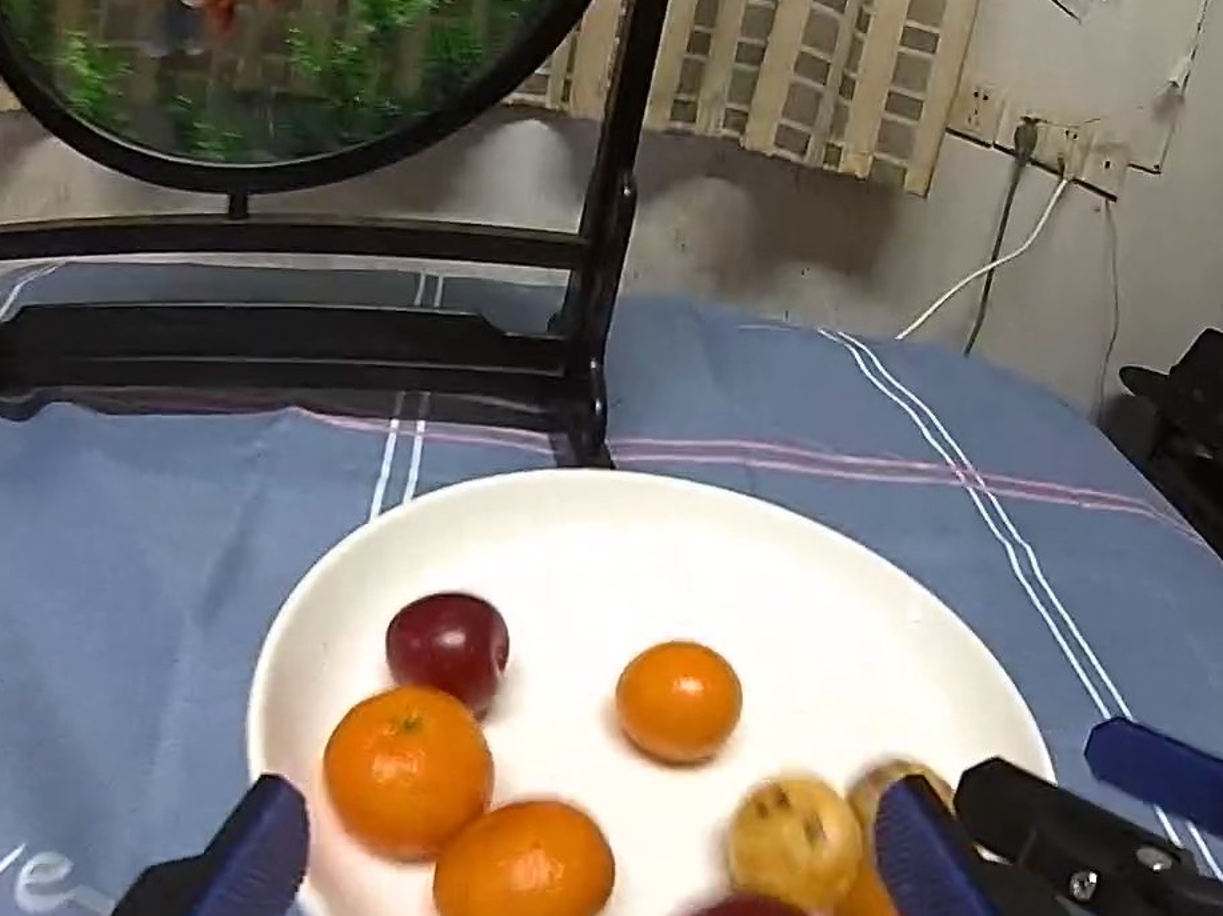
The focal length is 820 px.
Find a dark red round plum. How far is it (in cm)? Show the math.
Position in the image: (451, 636)
Edge pixels: (390, 621), (504, 666)
Apparent size = √((504 - 390)² + (666 - 621)²) = 123 px
Physical size ≈ 3.7 cm
Depth = focal length × physical size / apparent size = 820 × 3.7 / 123 = 24.7 cm
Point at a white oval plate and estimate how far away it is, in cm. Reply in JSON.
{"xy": [599, 564], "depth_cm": 32.2}
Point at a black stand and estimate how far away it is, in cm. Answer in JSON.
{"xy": [110, 354], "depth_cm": 34.9}
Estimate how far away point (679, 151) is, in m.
0.94
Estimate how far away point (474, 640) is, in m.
0.24
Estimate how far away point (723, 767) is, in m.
0.26
